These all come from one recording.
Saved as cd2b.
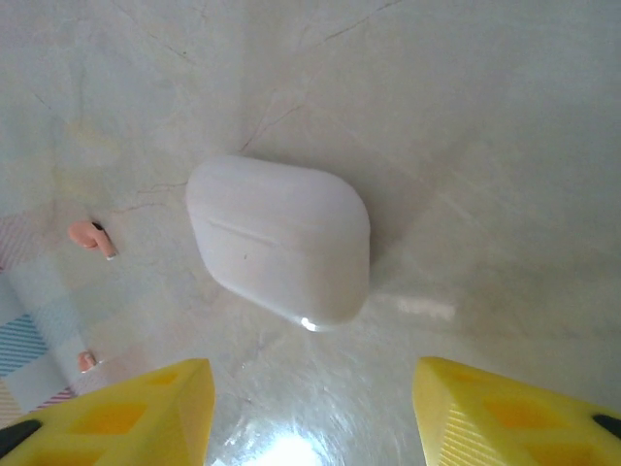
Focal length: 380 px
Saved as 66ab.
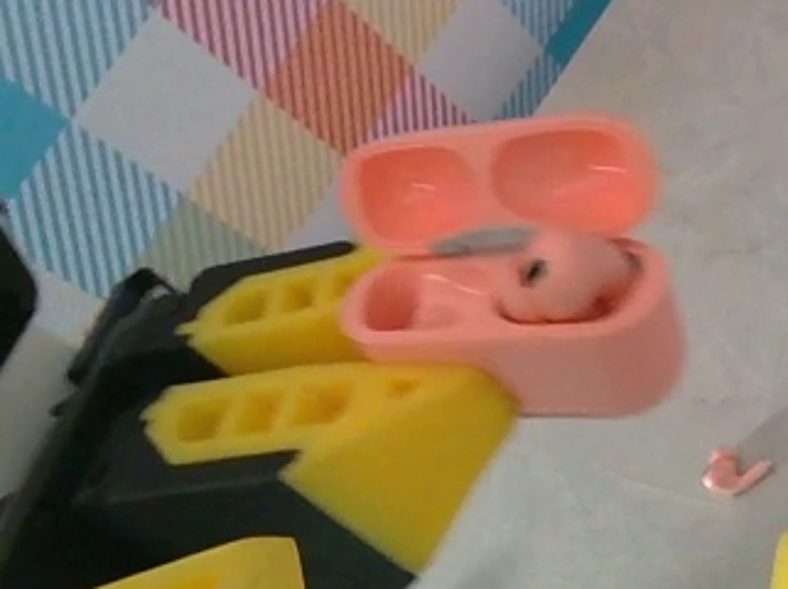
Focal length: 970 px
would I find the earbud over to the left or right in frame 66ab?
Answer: Right
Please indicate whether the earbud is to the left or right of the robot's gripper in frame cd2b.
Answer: Left
